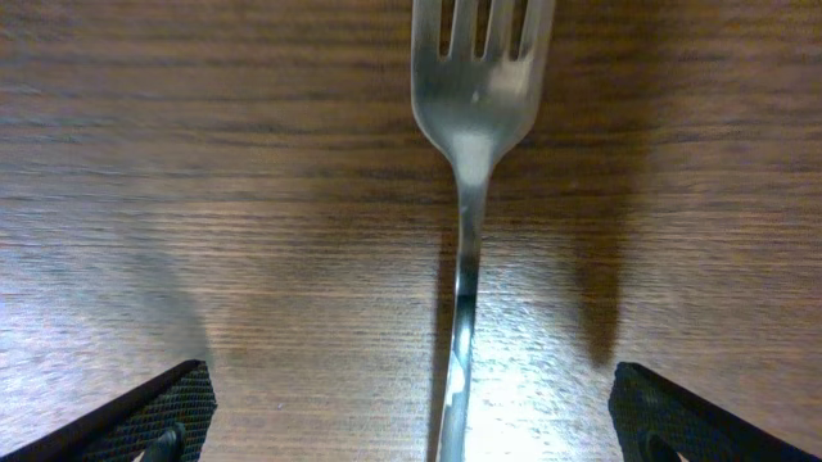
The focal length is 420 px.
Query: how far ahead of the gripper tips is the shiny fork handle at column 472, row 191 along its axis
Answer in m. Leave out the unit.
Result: 0.007
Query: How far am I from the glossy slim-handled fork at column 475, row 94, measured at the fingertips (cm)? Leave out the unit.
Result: 6.4
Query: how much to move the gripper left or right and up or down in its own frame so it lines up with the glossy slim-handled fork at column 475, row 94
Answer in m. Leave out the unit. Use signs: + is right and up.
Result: [0.013, 0.062]
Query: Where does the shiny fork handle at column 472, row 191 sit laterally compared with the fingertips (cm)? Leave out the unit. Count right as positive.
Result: 1.3
